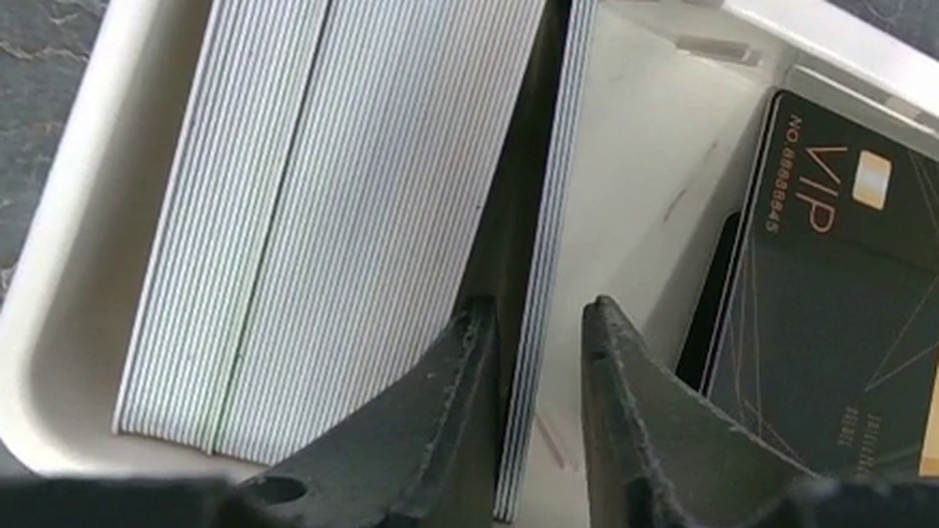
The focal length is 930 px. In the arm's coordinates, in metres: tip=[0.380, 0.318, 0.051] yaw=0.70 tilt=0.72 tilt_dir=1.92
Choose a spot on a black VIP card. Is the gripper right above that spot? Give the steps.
Black VIP card: at (835, 284)
Going straight down, the gripper lands at: (481, 247)
Error right in the image: about 0.070 m
Error up in the image: about -0.008 m
Image right, in the arm's axes = (cos(yaw), sin(yaw)) = (cos(0.70), sin(0.70)) = (0.765, 0.644)
Image up, in the arm's axes = (-sin(yaw), cos(yaw)) = (-0.644, 0.765)
Move = error right * image right + error up * image up = 0.070 * (0.765, 0.644) + (-0.008) * (-0.644, 0.765) = (0.059, 0.039) m
Goal = tip + move = (0.380, 0.318) + (0.059, 0.039) = (0.439, 0.357) m
Length of the move = sqrt(0.059^2 + 0.039^2) = 0.071 m
Lined up (within 0.02 m)? 0.071 >= 0.02, so no
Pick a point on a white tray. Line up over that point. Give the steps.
White tray: at (73, 226)
Going straight down, the gripper lands at: (481, 247)
Error right in the image: about -0.062 m
Error up in the image: about 0.022 m
Image right, in the arm's axes = (cos(yaw), sin(yaw)) = (cos(0.70), sin(0.70)) = (0.765, 0.644)
Image up, in the arm's axes = (-sin(yaw), cos(yaw)) = (-0.644, 0.765)
Move = error right * image right + error up * image up = -0.062 * (0.765, 0.644) + 0.022 * (-0.644, 0.765) = (-0.062, -0.023) m
Goal = tip + move = (0.380, 0.318) + (-0.062, -0.023) = (0.318, 0.295) m
Length of the move = sqrt((-0.062)^2 + (-0.023)^2) = 0.066 m
Lined up before moving (within 0.02 m)? 0.066 >= 0.02, so no
